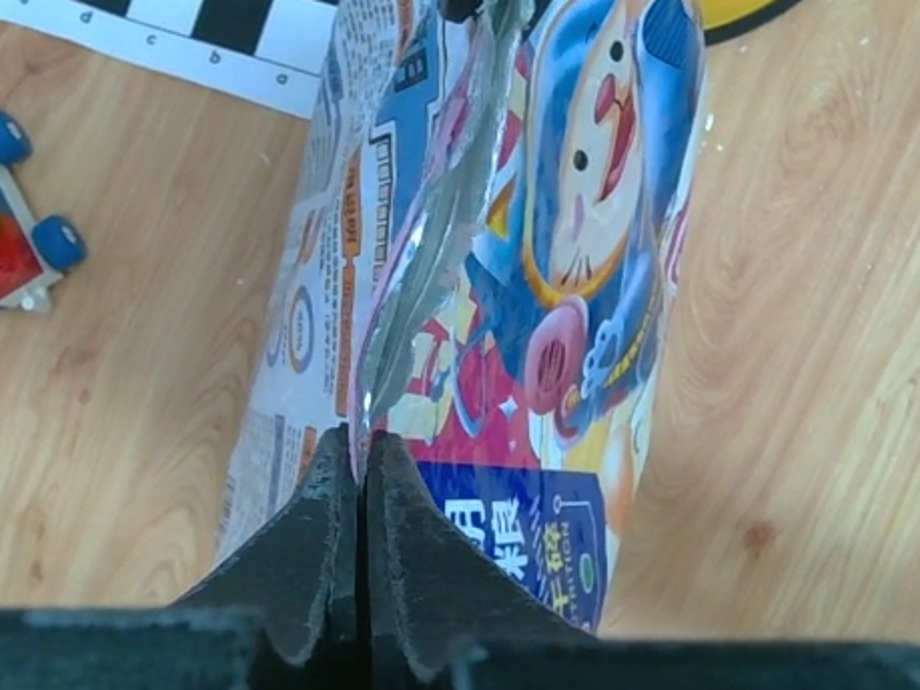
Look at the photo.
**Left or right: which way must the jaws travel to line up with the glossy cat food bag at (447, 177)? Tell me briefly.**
Confirmed: right.

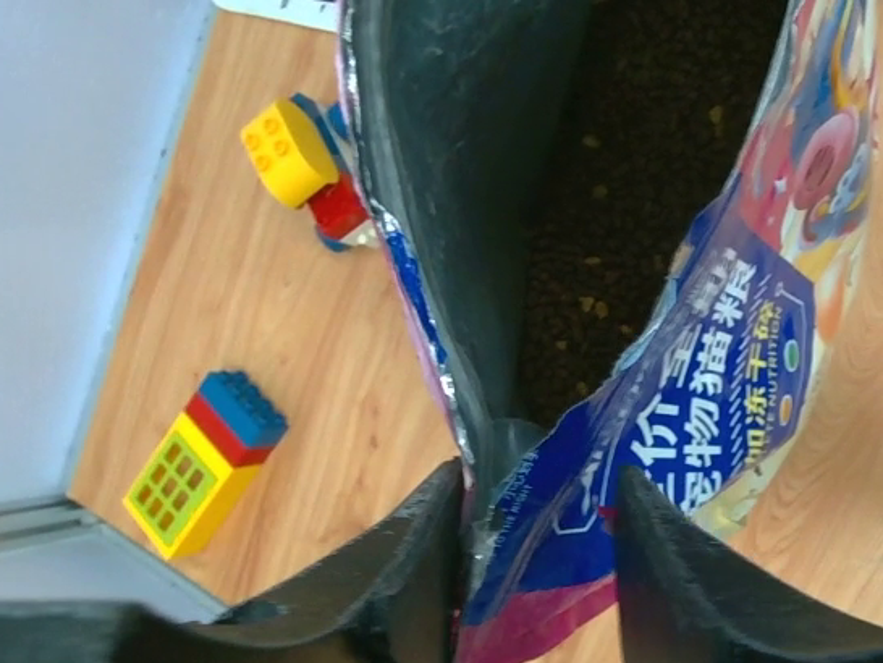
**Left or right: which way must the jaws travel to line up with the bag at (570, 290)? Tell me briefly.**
Confirmed: right.

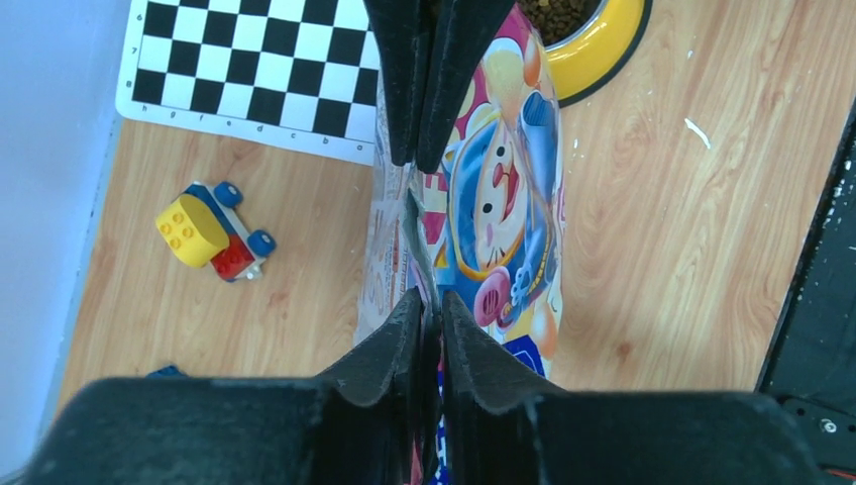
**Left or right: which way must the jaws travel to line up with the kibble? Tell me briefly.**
Confirmed: right.

